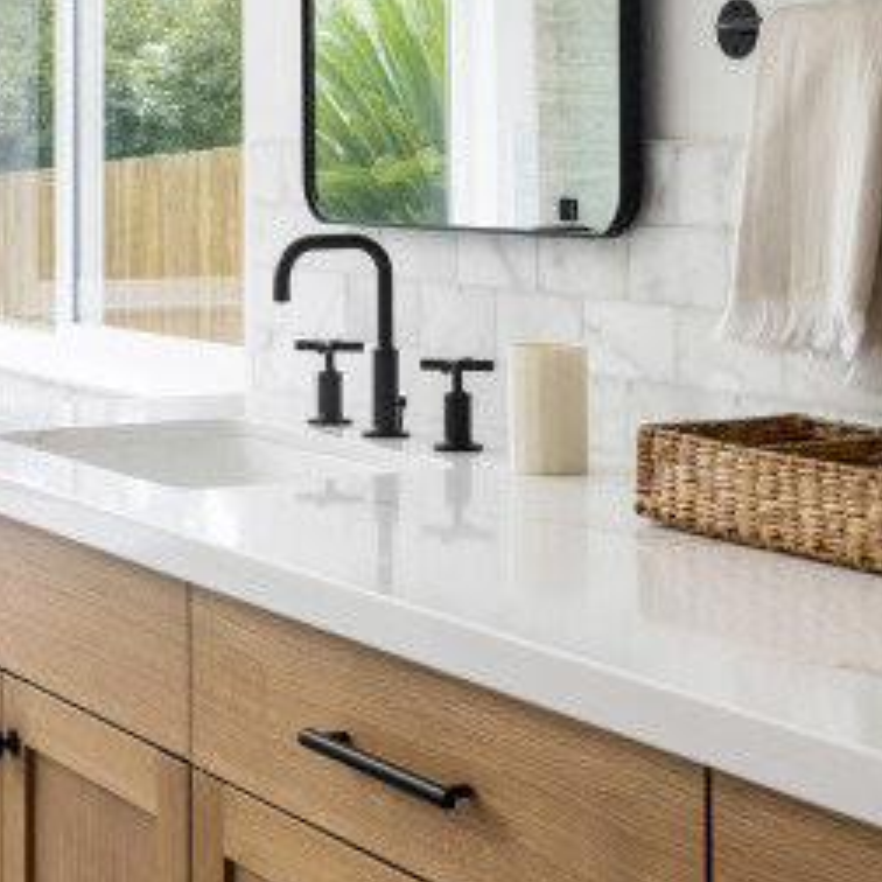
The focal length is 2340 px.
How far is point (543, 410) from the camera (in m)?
2.252
